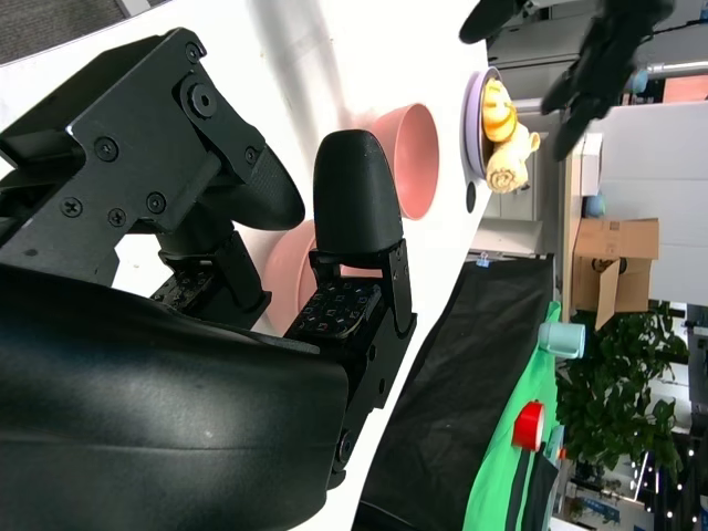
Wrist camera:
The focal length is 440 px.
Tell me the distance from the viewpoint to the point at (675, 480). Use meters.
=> 3.89 m
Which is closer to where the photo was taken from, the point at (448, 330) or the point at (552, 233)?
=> The point at (448, 330)
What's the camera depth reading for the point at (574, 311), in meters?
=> 2.07 m
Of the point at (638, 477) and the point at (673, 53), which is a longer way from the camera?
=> The point at (638, 477)
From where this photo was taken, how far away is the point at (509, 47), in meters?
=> 1.94 m
